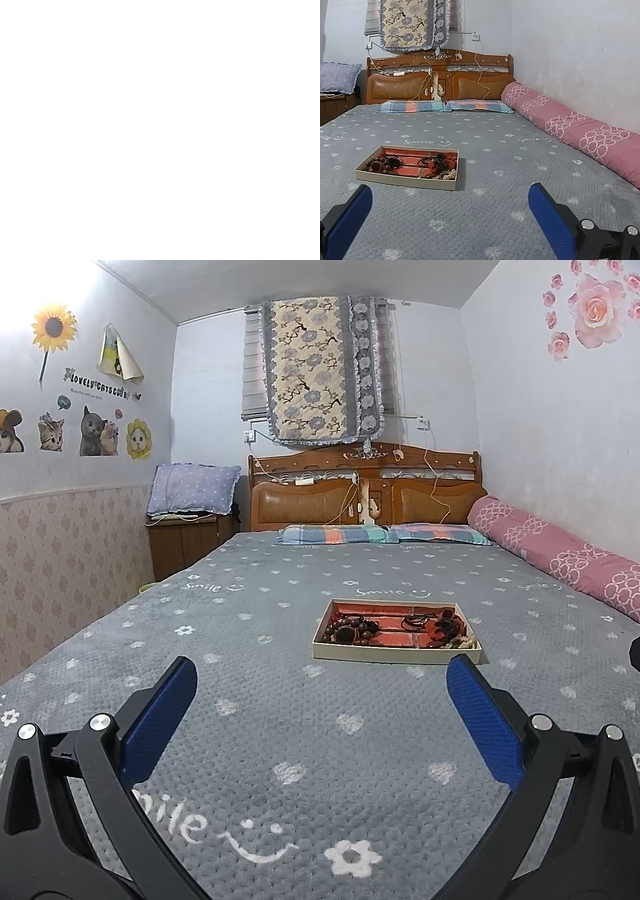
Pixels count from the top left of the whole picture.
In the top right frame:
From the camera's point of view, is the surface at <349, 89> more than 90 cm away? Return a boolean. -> True
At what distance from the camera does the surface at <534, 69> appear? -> 180.8 cm.
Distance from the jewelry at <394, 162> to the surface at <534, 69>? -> 163.9 cm.
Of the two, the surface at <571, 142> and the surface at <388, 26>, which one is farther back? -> The surface at <388, 26>.
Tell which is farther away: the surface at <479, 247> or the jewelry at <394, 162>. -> The jewelry at <394, 162>.
